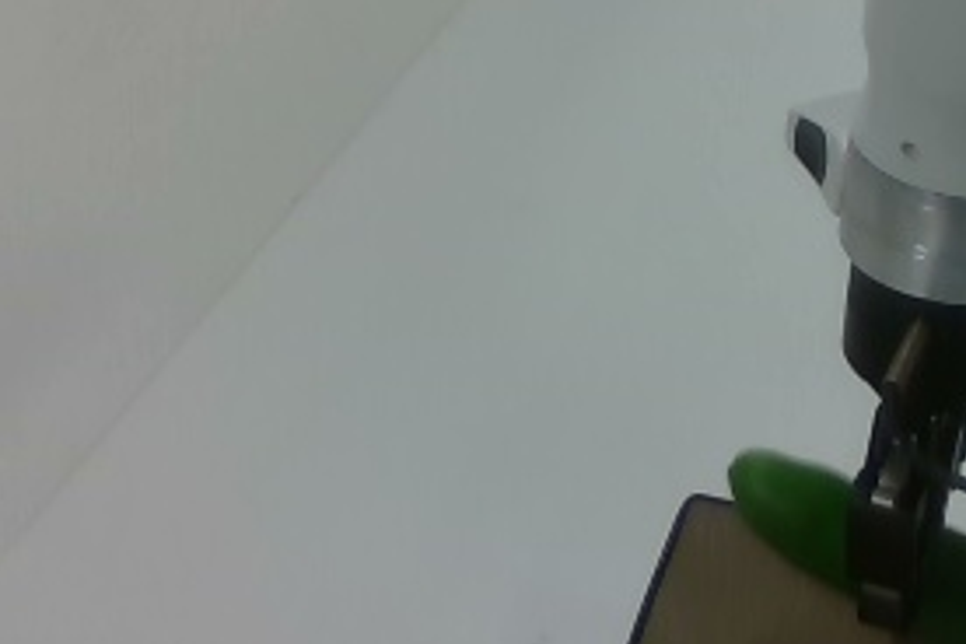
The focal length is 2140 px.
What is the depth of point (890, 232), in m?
0.778
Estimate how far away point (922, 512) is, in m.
0.860
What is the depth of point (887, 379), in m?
0.820
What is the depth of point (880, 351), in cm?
81.7
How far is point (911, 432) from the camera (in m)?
0.827
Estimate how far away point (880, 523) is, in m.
0.822
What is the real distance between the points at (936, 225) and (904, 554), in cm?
14.3
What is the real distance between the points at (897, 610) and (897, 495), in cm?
8.9
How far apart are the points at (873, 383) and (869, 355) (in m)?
0.012
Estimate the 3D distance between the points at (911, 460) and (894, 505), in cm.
2.6
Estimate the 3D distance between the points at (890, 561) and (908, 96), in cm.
19.8
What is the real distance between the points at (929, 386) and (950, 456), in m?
0.047
